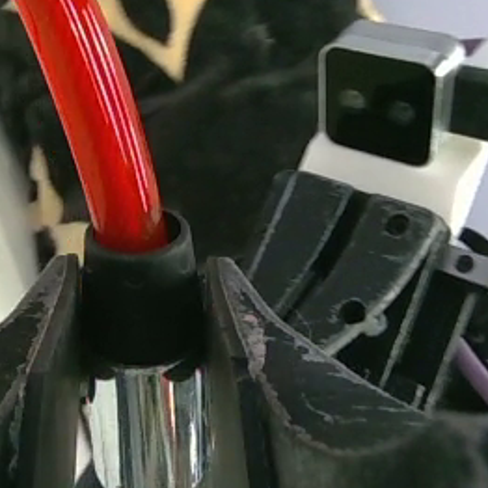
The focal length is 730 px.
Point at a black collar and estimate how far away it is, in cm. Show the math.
Location: (142, 284)
Endpoints: (81, 293), (200, 288)
Size in the image = sqrt((200 - 81)^2 + (293 - 288)^2) = 119 px
True size: about 2.1 cm
Distance from the camera = focal length * true size / size in the image = 730 * 2.1 / 119 = 12.9 cm
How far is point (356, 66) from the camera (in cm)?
24.3
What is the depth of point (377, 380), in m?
0.22
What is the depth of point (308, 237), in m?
0.23
